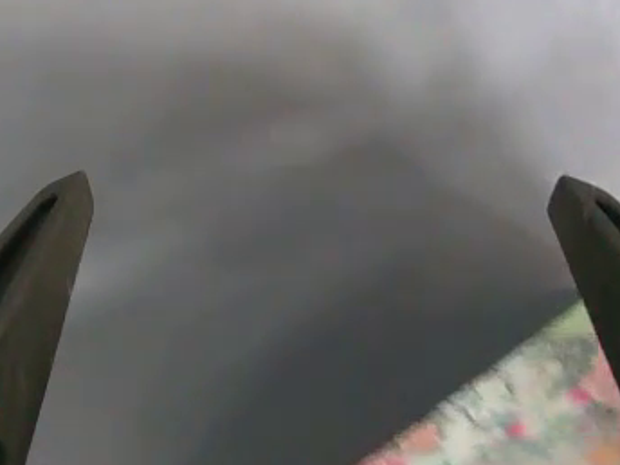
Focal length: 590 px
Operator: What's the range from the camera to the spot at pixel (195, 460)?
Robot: Around 150 mm
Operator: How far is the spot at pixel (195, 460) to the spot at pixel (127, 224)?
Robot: Around 62 mm
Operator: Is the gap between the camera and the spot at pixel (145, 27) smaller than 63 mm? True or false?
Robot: False
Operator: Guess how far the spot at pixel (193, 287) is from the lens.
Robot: Around 145 mm
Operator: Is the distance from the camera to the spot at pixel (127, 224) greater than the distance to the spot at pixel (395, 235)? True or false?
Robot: False
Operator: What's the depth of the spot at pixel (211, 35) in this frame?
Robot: Around 149 mm
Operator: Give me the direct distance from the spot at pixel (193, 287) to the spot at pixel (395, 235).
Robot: Around 57 mm
